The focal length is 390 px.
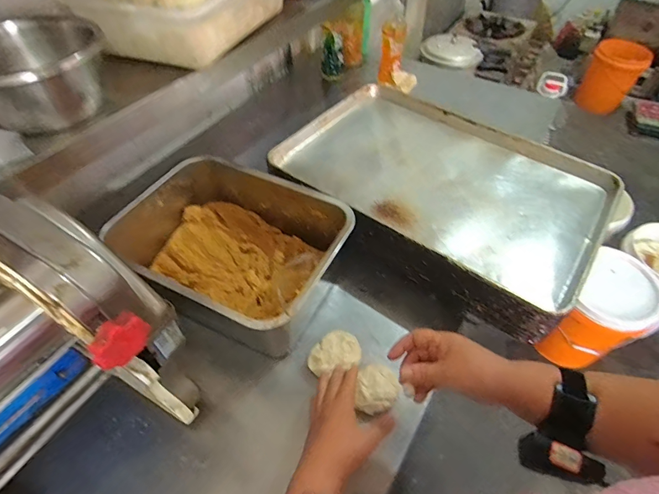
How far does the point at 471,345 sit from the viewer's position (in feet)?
1.386

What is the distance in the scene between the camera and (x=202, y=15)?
1.877 ft

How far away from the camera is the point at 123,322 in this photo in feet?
1.023

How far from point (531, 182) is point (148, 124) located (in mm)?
884

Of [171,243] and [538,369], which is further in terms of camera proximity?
[171,243]

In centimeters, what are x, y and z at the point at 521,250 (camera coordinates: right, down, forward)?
(33.7, 0.5, 66.9)

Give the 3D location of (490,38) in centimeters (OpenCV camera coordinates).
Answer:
(96.8, -125.4, 230.3)

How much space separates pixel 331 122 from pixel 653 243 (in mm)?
1426

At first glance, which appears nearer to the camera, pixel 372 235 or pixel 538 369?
pixel 538 369

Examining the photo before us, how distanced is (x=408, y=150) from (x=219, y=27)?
434 mm

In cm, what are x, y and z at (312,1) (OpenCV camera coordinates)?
(-3.6, -54.0, 85.5)

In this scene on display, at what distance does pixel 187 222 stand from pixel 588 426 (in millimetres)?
669

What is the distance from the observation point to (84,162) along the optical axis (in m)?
0.878

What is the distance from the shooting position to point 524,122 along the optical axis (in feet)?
3.904

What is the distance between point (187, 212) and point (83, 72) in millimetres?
277

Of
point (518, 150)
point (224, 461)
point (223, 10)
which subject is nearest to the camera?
point (223, 10)

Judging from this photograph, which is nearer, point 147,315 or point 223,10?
point 147,315

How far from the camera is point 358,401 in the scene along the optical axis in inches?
21.80

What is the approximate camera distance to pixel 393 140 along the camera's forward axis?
0.866 metres

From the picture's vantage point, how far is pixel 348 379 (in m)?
0.492

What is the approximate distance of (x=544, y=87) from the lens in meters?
1.845

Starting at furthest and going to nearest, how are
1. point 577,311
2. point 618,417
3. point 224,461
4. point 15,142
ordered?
point 577,311 → point 224,461 → point 15,142 → point 618,417

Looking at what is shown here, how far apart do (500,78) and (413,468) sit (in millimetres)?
1811
